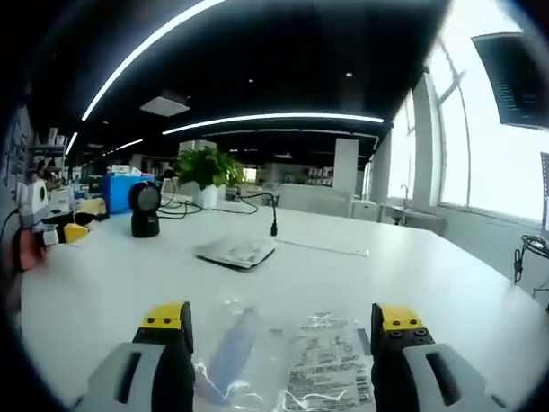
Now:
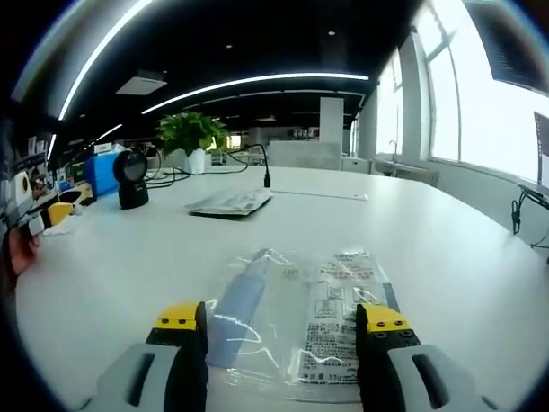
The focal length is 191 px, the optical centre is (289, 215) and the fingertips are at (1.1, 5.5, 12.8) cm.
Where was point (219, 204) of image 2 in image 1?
[224, 252]
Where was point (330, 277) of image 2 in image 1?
[309, 331]
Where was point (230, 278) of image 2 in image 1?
[225, 330]
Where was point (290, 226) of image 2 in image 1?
[287, 283]
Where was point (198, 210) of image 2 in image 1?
[203, 254]
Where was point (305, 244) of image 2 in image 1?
[296, 304]
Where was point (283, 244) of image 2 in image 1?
[277, 302]
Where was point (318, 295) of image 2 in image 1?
[298, 348]
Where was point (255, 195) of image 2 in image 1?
[259, 246]
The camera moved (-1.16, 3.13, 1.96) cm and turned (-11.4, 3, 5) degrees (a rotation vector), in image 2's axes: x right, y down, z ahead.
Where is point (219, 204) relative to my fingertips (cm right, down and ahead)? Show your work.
Same point in image 1: (224, 252)
Lens distortion: too large to triangulate
Depth by eye ≈ 31.5 cm
Right of the camera ≈ -12.0 cm
Down from the camera ≈ -1.8 cm
From the fingertips = (right, down, depth) - fingertips = (-12.0, -1.8, 31.5) - (1.1, 5.5, 12.8) = (-13.1, -7.3, 18.7) cm
Would closing now pinch that exact spot? no
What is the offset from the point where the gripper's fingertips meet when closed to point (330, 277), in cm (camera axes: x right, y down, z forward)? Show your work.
Same point in image 1: (309, 331)
Lens distortion: too large to triangulate
Depth by eye ≈ 15.9 cm
Right of the camera ≈ 3.6 cm
Down from the camera ≈ 5.5 cm
From the fingertips = (right, down, depth) - fingertips = (3.6, 5.5, 15.9) - (1.1, 5.5, 12.8) = (2.5, 0.0, 3.1) cm
Would closing now pinch that exact spot? no
